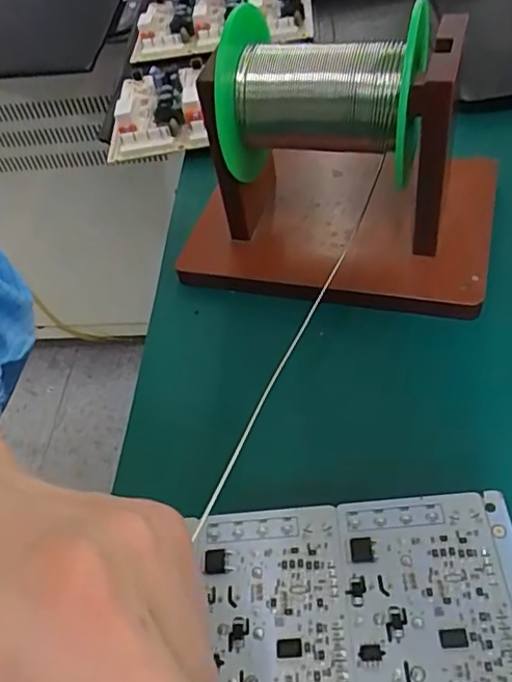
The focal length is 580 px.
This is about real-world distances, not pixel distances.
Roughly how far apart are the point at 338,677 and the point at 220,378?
136 millimetres

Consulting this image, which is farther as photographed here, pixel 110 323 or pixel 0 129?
pixel 110 323

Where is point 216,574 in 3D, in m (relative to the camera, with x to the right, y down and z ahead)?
(-0.011, 0.068, 0.168)

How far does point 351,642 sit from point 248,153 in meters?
0.187

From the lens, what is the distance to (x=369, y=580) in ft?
0.527

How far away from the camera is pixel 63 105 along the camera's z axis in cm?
76.0

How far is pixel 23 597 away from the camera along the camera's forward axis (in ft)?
0.334

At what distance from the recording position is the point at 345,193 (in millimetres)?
288

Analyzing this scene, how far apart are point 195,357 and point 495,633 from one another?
6.26 inches

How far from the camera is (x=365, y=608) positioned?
15.7 cm

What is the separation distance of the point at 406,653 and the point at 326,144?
18.6 cm

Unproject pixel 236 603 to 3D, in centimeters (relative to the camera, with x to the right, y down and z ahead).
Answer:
(-0.6, 7.4, 16.3)

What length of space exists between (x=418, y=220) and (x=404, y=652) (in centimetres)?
16.8

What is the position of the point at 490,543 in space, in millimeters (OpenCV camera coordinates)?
(65, 56, 161)

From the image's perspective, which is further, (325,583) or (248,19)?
(248,19)

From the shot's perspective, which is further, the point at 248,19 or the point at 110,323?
the point at 110,323

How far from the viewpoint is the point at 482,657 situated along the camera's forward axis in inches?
5.72

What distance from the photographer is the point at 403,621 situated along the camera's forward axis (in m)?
0.154

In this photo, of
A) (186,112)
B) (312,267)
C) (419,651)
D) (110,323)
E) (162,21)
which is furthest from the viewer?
(110,323)

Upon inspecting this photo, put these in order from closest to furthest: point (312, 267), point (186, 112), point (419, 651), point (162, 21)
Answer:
point (419, 651) → point (312, 267) → point (186, 112) → point (162, 21)

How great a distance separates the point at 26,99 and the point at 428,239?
2.287 ft

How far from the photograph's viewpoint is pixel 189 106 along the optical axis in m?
0.342

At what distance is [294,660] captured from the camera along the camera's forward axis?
15.1cm
